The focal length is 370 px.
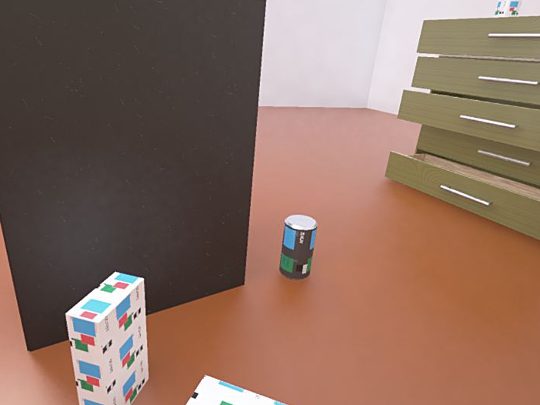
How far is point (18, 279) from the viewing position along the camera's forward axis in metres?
0.48

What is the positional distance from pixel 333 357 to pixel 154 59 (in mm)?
503

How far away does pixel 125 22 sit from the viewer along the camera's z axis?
45.4 cm

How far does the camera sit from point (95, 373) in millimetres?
393

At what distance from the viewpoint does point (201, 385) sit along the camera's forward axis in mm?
485

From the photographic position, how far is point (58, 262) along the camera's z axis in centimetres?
50.4

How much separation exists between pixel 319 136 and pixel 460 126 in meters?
1.07

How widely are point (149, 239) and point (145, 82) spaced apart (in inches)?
9.22

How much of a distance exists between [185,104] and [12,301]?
1.486ft

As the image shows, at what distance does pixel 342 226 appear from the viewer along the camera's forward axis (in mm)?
1039

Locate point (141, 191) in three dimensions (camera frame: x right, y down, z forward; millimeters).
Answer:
(-188, -16, 540)

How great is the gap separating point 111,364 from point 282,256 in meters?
0.42

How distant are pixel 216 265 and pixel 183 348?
0.526ft

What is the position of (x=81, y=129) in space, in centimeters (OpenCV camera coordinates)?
(-23.8, -9.2, 46.5)

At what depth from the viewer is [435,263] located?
35.00 inches

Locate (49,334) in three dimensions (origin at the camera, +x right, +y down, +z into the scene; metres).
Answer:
(-0.323, 0.194, 0.532)

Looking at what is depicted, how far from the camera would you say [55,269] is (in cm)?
50.4

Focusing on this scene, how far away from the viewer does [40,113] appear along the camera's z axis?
17.05 inches
